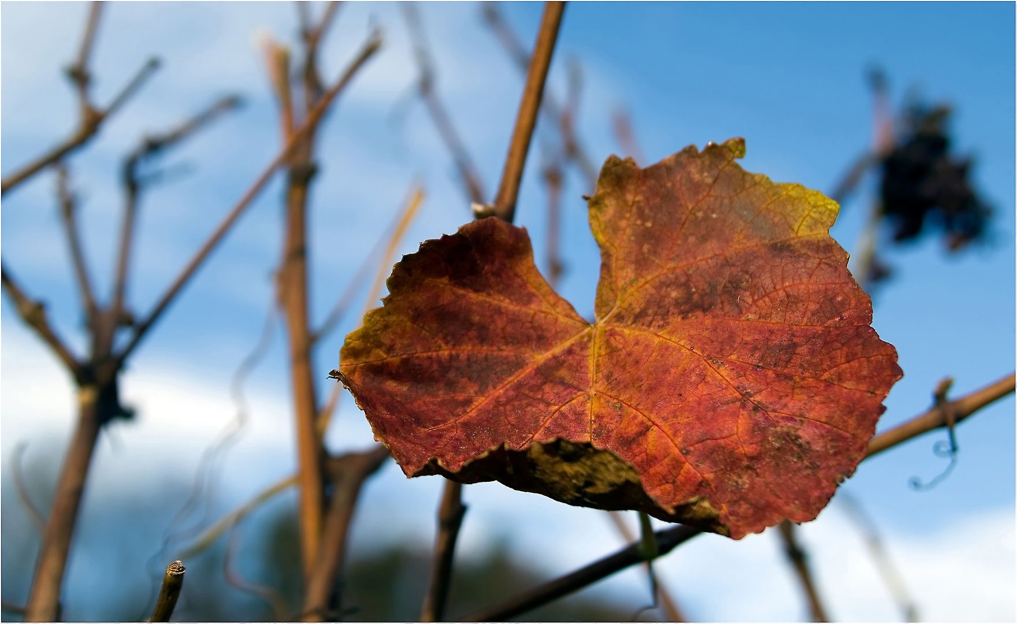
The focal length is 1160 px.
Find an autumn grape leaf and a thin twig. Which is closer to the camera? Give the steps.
Autumn grape leaf: at (657, 363), depth ≈ 23.3 cm
Thin twig: at (503, 210), depth ≈ 27.4 cm
Compare the depths: 23.3 < 27.4
Closer to the camera: autumn grape leaf
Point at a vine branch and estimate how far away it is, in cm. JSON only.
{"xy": [251, 194], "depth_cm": 39.9}
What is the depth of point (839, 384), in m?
0.22
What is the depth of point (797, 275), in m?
0.23
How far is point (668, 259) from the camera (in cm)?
24.0
